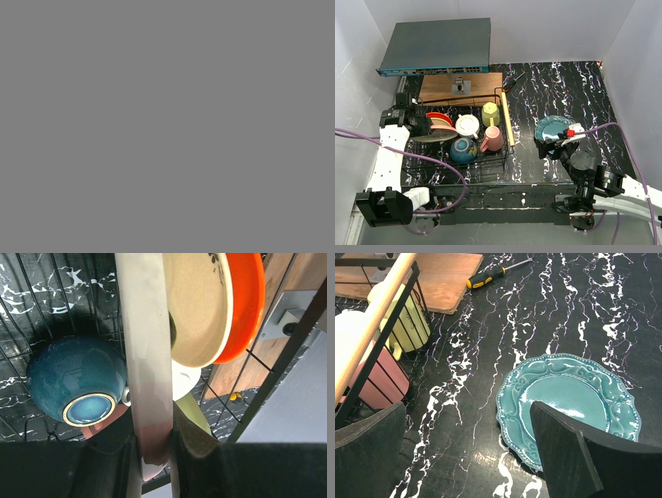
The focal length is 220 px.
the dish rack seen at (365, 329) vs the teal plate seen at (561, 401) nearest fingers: The dish rack.
